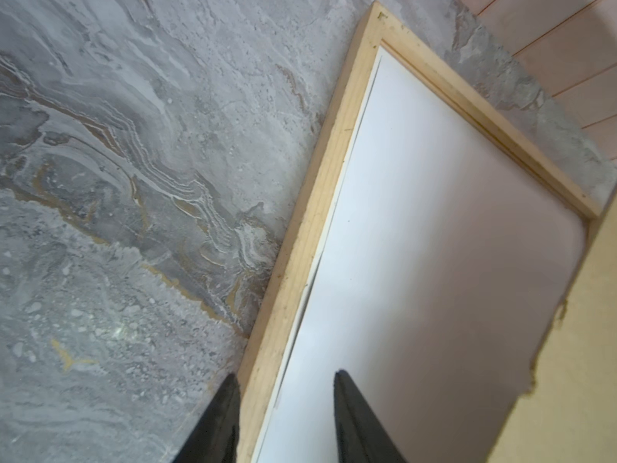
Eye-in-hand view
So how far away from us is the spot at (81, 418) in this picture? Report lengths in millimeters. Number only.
107
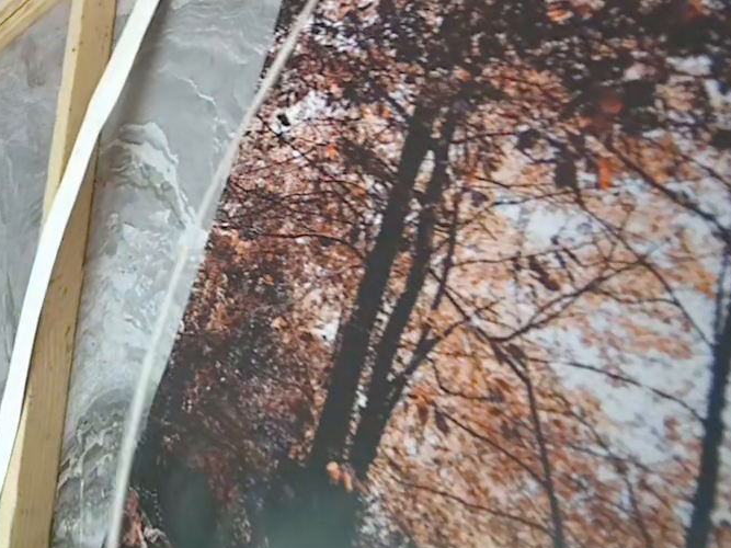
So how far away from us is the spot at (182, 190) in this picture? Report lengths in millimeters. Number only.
307
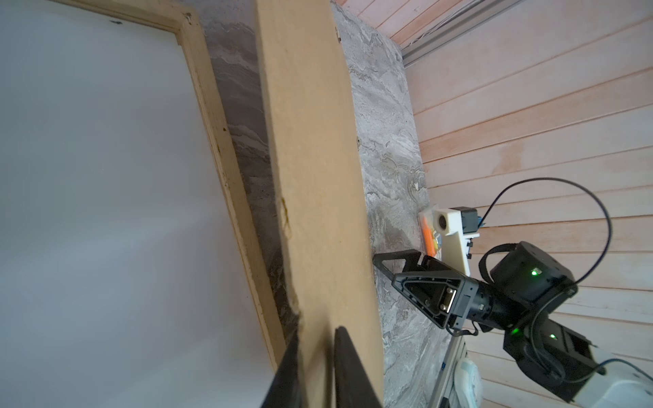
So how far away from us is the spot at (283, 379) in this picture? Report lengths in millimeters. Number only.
69
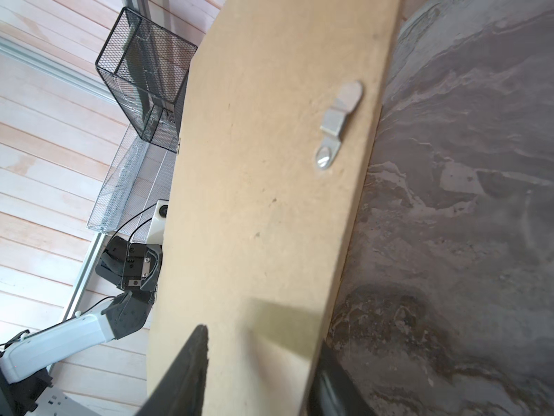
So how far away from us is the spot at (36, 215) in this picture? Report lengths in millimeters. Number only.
660
